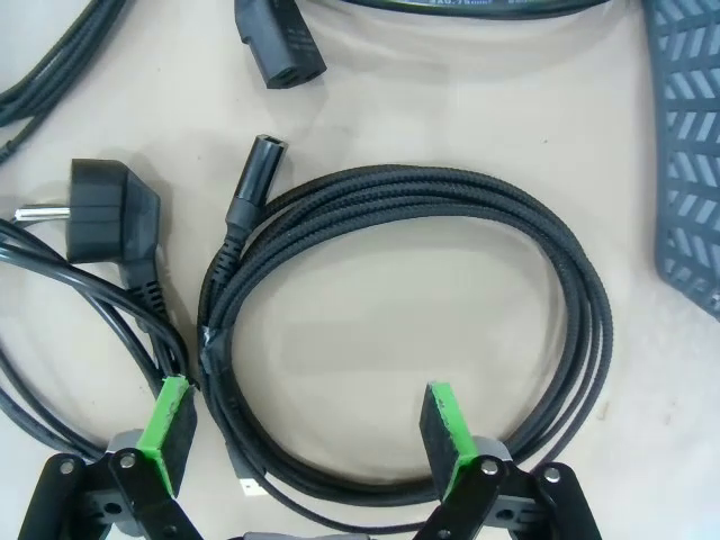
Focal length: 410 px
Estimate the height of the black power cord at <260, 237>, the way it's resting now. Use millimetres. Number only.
19
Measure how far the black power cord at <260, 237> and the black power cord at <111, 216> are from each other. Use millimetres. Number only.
53
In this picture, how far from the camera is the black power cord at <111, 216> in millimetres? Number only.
116
